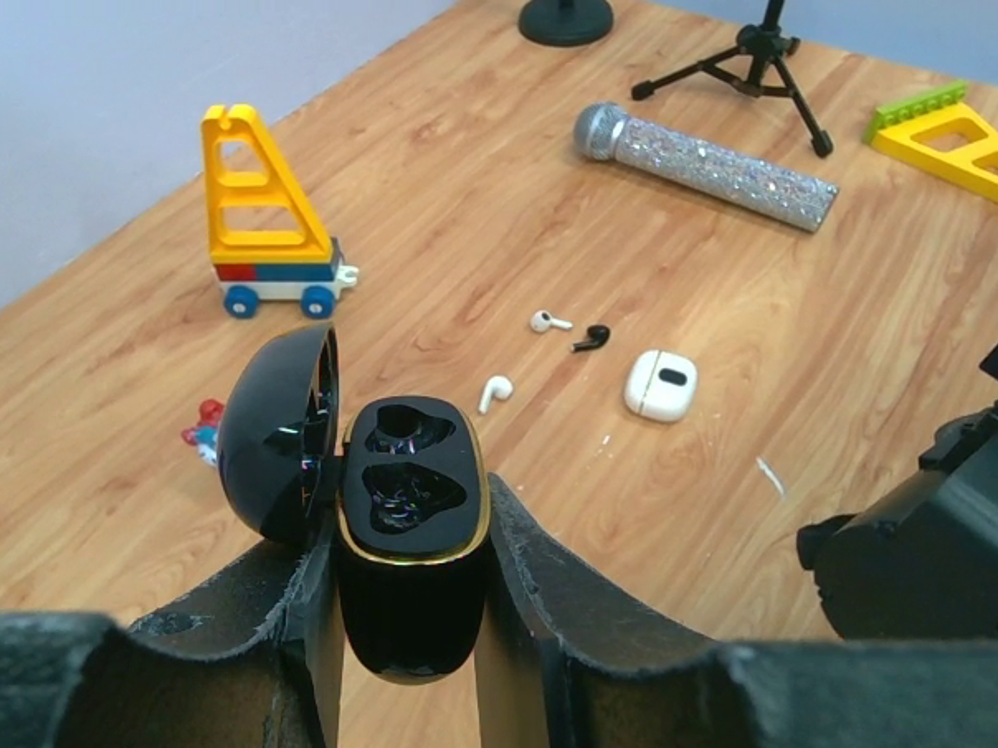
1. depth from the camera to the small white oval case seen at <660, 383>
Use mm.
484
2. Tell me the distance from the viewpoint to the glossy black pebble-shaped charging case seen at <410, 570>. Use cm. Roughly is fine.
10
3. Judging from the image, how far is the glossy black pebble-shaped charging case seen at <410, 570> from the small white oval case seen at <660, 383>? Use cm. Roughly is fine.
42
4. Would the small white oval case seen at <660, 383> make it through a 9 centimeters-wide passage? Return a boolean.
True
